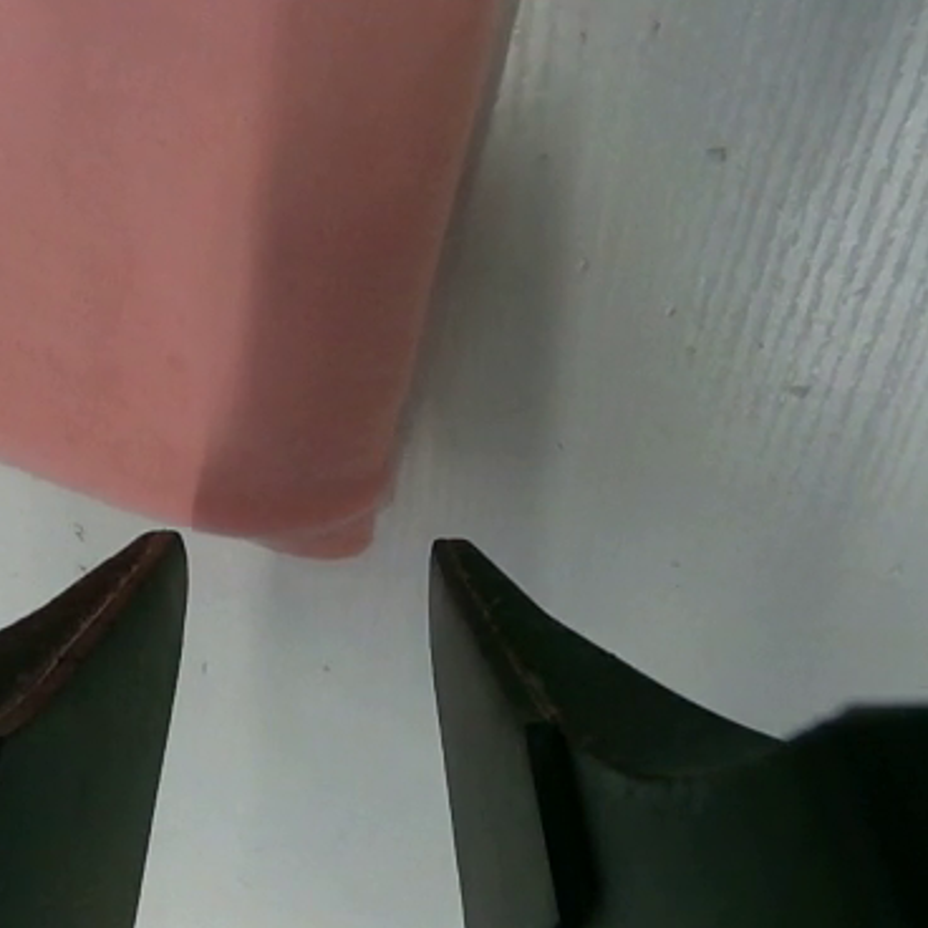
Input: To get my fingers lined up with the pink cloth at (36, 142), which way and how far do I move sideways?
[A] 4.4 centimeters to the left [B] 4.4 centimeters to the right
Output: [A] 4.4 centimeters to the left
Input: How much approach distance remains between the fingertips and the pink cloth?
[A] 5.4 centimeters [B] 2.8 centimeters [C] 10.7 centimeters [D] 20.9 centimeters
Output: [A] 5.4 centimeters
